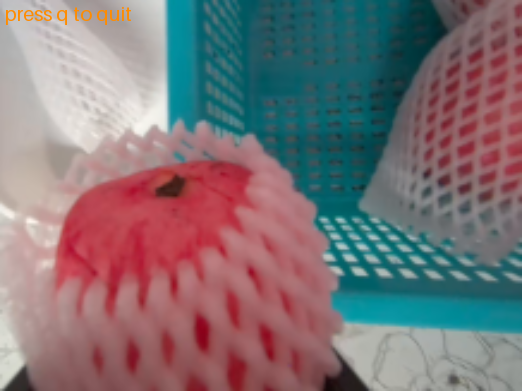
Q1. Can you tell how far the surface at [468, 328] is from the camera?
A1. 15.7 cm

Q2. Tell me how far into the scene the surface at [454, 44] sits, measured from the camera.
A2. 19.6 cm

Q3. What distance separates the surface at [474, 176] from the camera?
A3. 18.4 cm

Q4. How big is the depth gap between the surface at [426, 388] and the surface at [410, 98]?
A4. 5.4 cm

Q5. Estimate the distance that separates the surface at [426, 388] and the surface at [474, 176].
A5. 15.6 cm

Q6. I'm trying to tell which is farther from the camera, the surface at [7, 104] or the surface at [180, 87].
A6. the surface at [7, 104]

